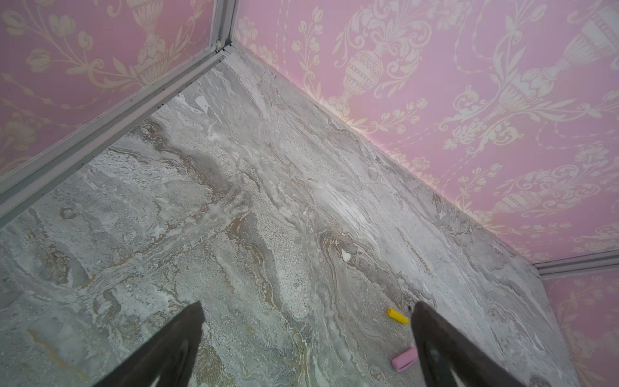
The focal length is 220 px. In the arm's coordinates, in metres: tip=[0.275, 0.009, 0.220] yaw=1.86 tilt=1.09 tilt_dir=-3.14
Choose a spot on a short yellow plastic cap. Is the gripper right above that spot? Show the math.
Short yellow plastic cap: pixel (397, 316)
Going straight down, the gripper lands at: (218, 327)
Gap right in the picture ≈ 0.282 m
Gap up in the picture ≈ 0.013 m
Picture right, in the arm's axes = (cos(yaw), sin(yaw)) = (cos(1.86), sin(1.86)) = (-0.285, 0.958)
Picture up, in the arm's axes = (-sin(yaw), cos(yaw)) = (-0.958, -0.285)
Move = gap right × picture right + gap up × picture up = 0.282 × (-0.285, 0.958) + 0.013 × (-0.958, -0.285) = (-0.093, 0.266) m
New position = tip + move = (0.275, 0.009) + (-0.093, 0.266) = (0.182, 0.275) m
Distance to move = √((-0.093)² + 0.266²) = 0.282 m
Lined up (within 0.02 m)? 0.282 ≥ 0.02, so no
